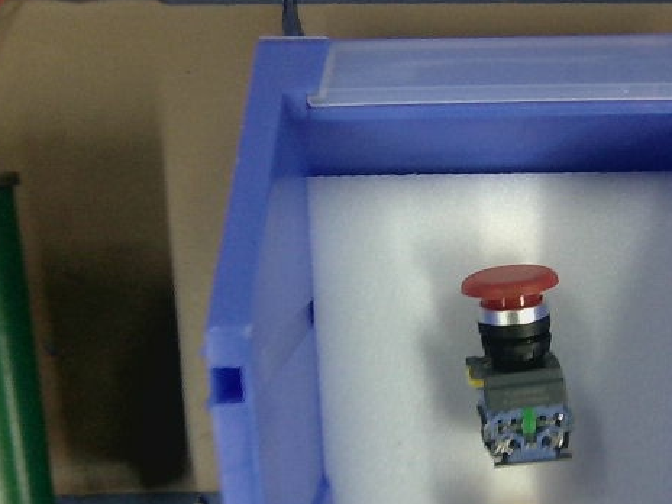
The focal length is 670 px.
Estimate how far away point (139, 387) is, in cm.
32.6
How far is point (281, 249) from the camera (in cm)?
22.6
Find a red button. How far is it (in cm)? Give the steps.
Location: (506, 287)
Edge pixels: (461, 287), (551, 287)
Size in the image = 551 - 461 = 90 px
Actual size ~ 3.5 cm
Depth = focal length * actual size / size in the image = 670 * 3.5 / 90 = 26.1 cm
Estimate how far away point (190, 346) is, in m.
0.32
